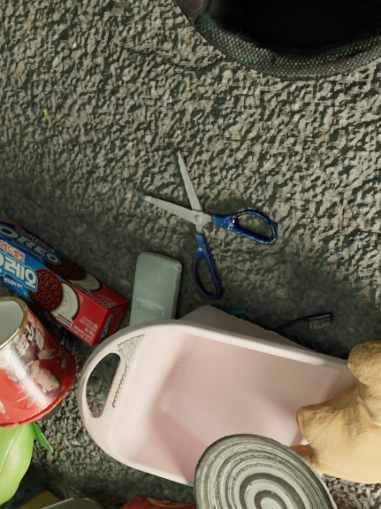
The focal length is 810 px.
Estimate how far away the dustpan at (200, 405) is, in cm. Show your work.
Endpoints: (102, 451), (345, 360)
Real span ≈ 27.9 cm
Span in pixels = √((345 − 102)² + (451 − 360)²) = 259 px
Distance from the camera = focal length × real span / span in pixels = 810 × 27.9 / 259 = 87.3 cm
